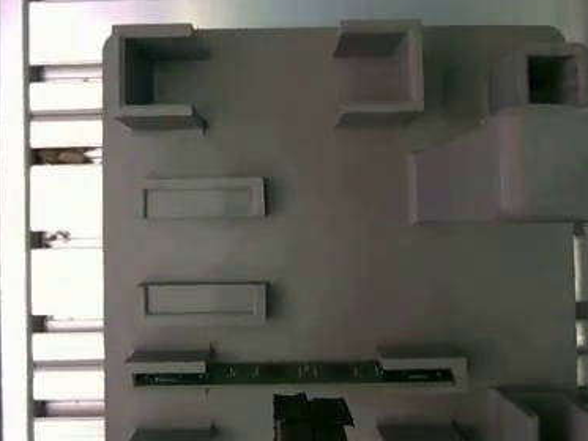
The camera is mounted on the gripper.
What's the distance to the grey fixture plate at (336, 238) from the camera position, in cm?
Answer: Approximately 28.9 cm.
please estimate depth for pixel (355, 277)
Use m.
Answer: I'd say 0.290 m.
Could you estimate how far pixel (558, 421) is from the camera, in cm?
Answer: That's 27.4 cm.
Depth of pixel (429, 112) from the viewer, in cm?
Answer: The camera is 29.0 cm from pixel (429, 112).
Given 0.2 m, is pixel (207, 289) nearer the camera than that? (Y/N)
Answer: N.
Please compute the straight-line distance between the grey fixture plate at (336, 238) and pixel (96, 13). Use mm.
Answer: They're about 157 mm apart.
